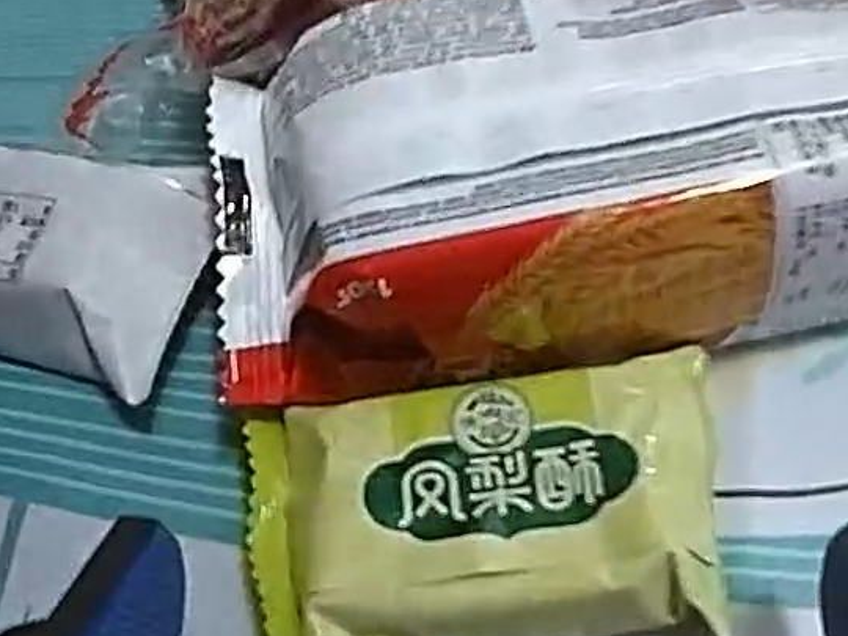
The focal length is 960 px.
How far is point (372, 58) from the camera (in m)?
0.146
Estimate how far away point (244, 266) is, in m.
0.149
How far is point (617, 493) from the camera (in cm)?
12.9
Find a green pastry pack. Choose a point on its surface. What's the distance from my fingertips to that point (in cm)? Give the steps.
Where the fingertips would meet: at (509, 532), depth ≈ 12.9 cm
Green pastry pack: at (484, 515), depth ≈ 12.8 cm
Ahead = object depth − fingertip depth = 12.8 − 12.9 = -0.1 cm
Right of the fingertips ≈ -0.3 cm
Down from the fingertips ≈ -0.3 cm
Straight-line distance = √(ahead² + right² + down²) = √((-0.1)² + (-0.3)² + (-0.3)²) = 0.4 cm
